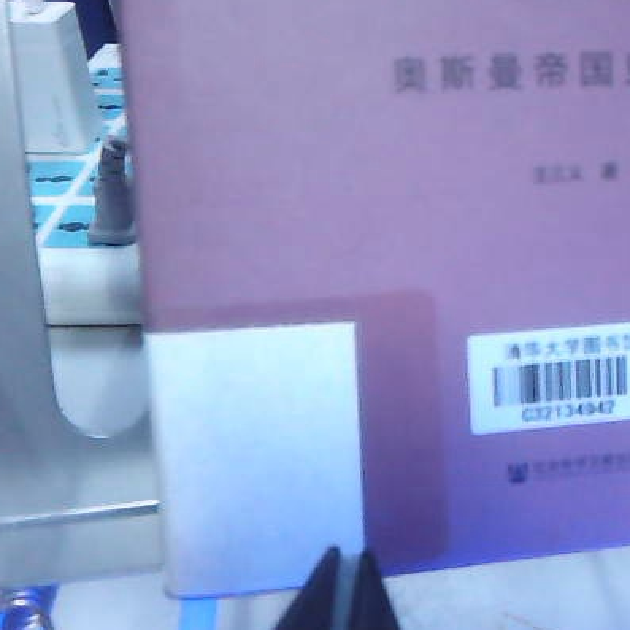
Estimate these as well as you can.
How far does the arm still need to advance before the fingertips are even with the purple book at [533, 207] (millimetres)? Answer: 36 millimetres.
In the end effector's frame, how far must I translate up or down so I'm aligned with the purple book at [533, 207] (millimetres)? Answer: 35 millimetres up.
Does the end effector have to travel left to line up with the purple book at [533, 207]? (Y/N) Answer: N.
